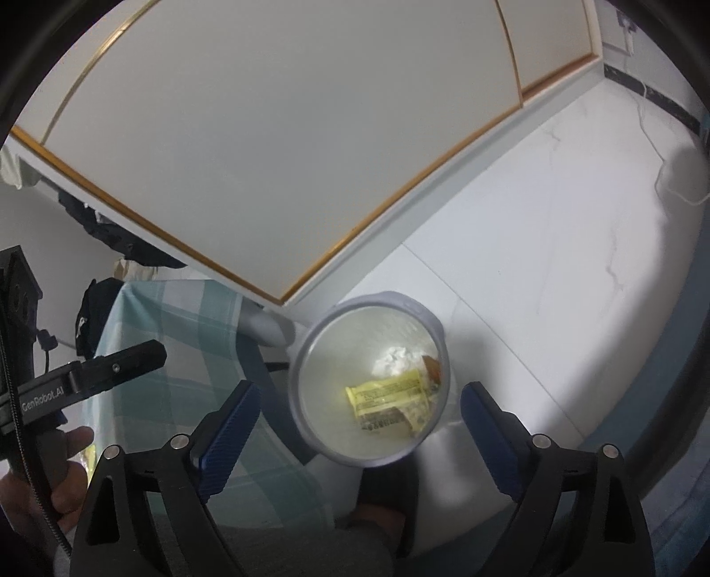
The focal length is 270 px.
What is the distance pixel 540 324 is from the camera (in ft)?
1.374

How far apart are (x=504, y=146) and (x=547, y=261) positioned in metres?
0.345

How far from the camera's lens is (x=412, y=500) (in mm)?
387

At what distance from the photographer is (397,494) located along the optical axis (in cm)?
38.2

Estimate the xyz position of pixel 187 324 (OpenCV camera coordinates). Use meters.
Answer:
(-0.289, 0.028, 0.386)

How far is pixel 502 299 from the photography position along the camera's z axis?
0.470 metres

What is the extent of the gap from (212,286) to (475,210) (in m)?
0.574

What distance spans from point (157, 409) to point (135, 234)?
24.7cm

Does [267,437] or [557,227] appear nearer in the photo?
[267,437]

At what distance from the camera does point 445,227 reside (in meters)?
0.581

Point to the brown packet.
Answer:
(433, 369)

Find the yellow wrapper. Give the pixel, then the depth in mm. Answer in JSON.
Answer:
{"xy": [384, 393], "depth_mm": 430}

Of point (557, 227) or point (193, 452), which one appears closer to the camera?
point (193, 452)

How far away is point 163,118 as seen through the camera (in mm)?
210

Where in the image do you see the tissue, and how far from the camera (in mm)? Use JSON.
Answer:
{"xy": [395, 357], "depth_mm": 468}

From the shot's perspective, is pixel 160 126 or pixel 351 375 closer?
pixel 160 126

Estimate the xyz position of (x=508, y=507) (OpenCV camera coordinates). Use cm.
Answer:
(24.3, 33.1, 31.2)

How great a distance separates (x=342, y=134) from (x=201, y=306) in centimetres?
37.3

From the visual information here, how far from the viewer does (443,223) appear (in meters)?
0.587

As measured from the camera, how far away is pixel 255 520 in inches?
8.18
